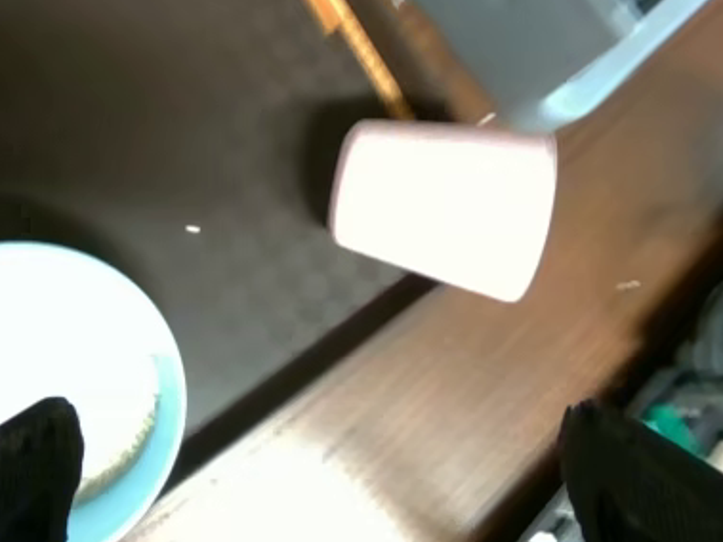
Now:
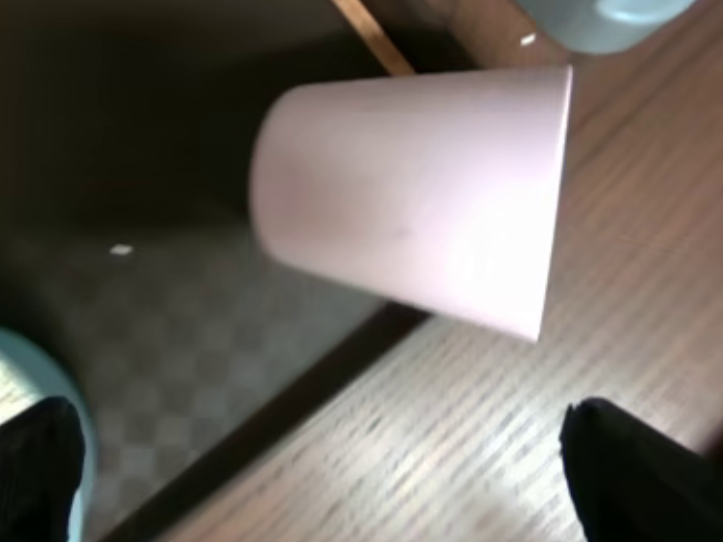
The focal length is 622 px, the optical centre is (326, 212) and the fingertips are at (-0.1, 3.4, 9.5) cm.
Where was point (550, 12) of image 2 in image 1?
[509, 101]
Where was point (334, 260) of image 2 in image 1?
[379, 244]
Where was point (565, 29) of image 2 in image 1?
[517, 113]
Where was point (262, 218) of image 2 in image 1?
[337, 209]
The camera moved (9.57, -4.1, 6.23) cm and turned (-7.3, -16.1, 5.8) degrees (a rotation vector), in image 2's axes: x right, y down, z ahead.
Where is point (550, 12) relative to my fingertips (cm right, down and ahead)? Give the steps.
In image 1: (509, 101)
Lens distortion: small
With the camera's turn undone = (509, 101) rotated by (7.3, 16.1, -5.8) degrees = (714, -36)
Parallax in x = 714 - 550 = 164 px
Pixels from centre = 714 - 326 = 388 px
Depth = (focal length × move right - pixels from centre × move ahead) / parallax = (622 × 9.57 - 388 × 6.23) / 164 = (5952.54 - 2417.24) / 164 = 3535.3 / 164 = 21.6 cm
Right of the camera = (x - centre x) × depth / focal length = (550 - 326) × 21.6 / 622 = 7.8 cm
Down from the camera = (y - centre y) × depth / focal length = (12 - 212) × 21.6 / 622 = -6.9 cm
Offset = (right, down, depth) - fingertips = (7.8, -6.9, 21.6) - (-0.1, 3.4, 9.5) = (7.9, -10.3, 12.1) cm
Between the fingers? no
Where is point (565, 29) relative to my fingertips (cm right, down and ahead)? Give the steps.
In image 1: (517, 113)
Lens distortion: small
With the camera's turn undone = (517, 113) rotated by (7.3, 16.1, -5.8) degrees = (725, -24)
Parallax in x = 725 - 565 = 160 px
Pixels from centre = 725 - 326 = 399 px
Depth = (focal length × move right - pixels from centre × move ahead) / parallax = (622 × 9.57 - 399 × 6.23) / 160 = (5952.54 - 2485.77) / 160 = 3466.77 / 160 = 21.7 cm
Right of the camera = (x - centre x) × depth / focal length = (565 - 326) × 21.7 / 622 = 8.3 cm
Down from the camera = (y - centre y) × depth / focal length = (29 - 212) × 21.7 / 622 = -6.4 cm
Offset = (right, down, depth) - fingertips = (8.3, -6.4, 21.7) - (-0.1, 3.4, 9.5) = (8.4, -9.8, 12.2) cm
Between the fingers? no
